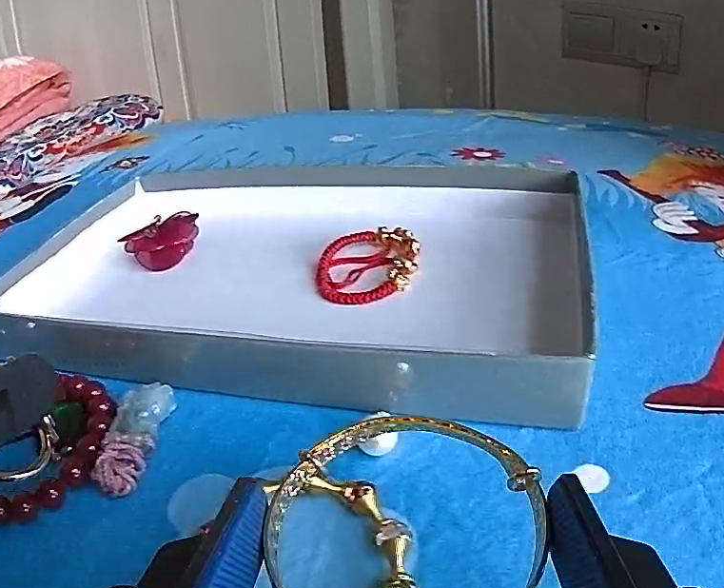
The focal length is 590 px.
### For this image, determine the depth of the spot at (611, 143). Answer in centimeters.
45.8 cm

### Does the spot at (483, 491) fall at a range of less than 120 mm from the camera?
No

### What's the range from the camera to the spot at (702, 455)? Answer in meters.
0.170 m

